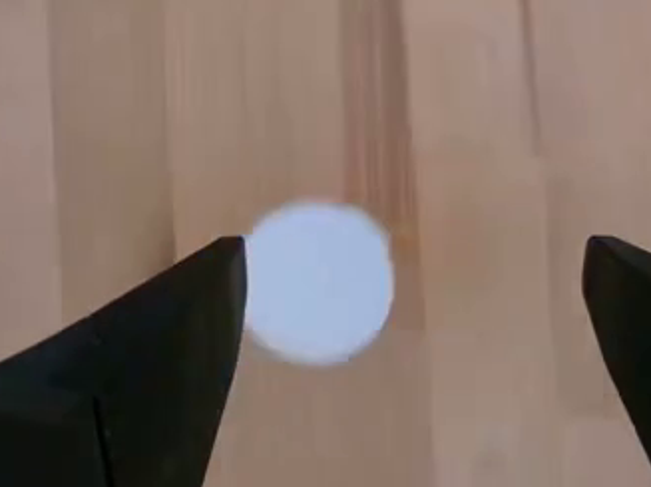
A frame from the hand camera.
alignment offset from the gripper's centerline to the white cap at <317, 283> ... 2.0 centimetres left / 4.0 centimetres down.
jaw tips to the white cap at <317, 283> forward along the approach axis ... 5.7 centimetres.
